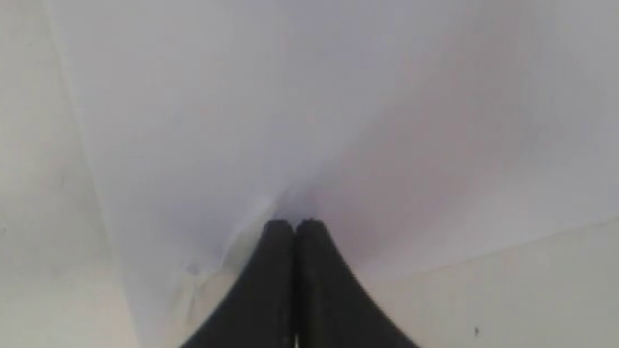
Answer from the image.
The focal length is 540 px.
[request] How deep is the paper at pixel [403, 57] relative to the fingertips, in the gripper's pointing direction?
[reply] 21 mm.
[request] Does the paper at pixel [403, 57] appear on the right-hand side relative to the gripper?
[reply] Yes.
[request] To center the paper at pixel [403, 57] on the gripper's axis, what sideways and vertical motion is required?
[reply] Right 25 mm, then up 41 mm.
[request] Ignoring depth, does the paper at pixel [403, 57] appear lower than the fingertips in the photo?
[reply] No.
